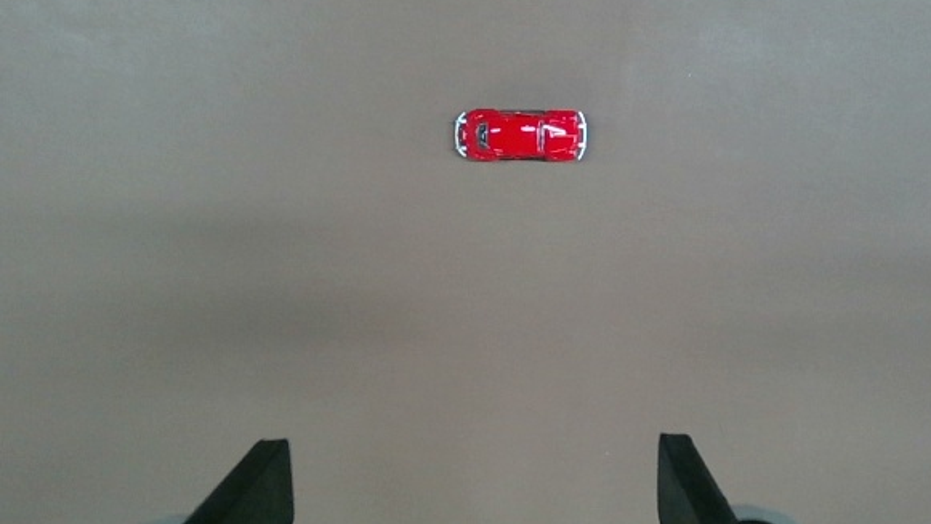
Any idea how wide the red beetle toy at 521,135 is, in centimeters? 4.2 cm, roughly.
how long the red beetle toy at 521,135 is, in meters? That's around 0.119 m.
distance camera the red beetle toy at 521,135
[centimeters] It's about 53.9 cm away.
